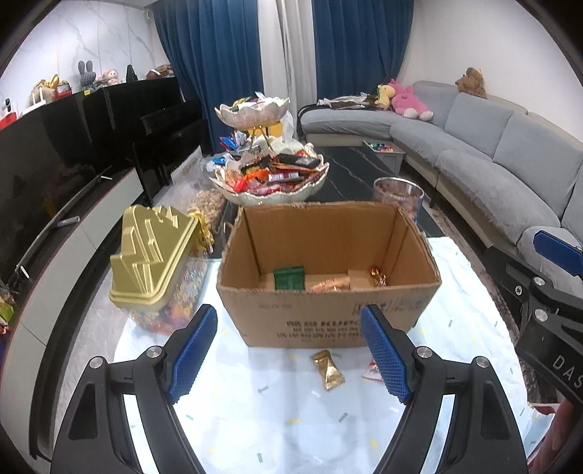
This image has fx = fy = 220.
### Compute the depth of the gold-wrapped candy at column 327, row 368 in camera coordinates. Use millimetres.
Approx. 270 mm.

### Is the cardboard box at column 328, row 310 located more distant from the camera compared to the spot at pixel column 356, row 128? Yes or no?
No.

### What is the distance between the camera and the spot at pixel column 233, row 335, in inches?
Approx. 12.9 in.

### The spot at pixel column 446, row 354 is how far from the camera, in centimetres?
Approx. 25.7 cm.

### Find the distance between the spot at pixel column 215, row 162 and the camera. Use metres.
Approx. 0.700 m.

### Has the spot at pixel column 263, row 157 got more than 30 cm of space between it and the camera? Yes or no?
Yes.

